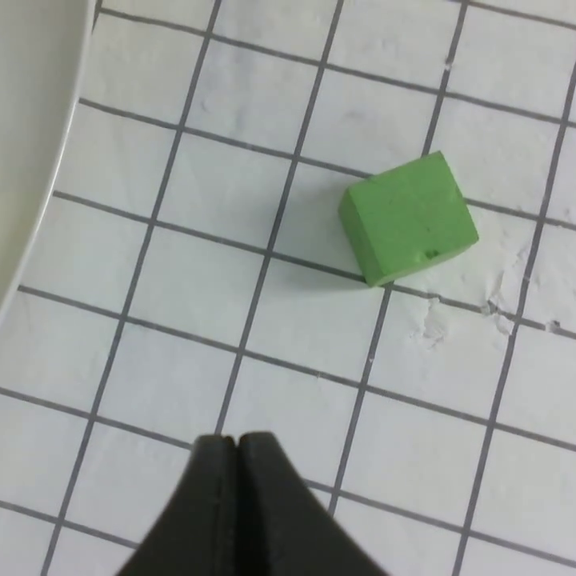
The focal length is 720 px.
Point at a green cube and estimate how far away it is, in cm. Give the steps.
Position in the image: (403, 213)
Endpoints: (350, 241), (462, 197)
Size in pixels = sqrt((462 - 350)^2 + (241 - 197)^2) = 120 px
True size ≈ 4.2 cm
Distance = focal length * true size / size in pixels = 720 * 4.2 / 120 = 25.2 cm
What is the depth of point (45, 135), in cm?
28.5
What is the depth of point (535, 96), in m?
0.29
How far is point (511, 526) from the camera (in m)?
0.27
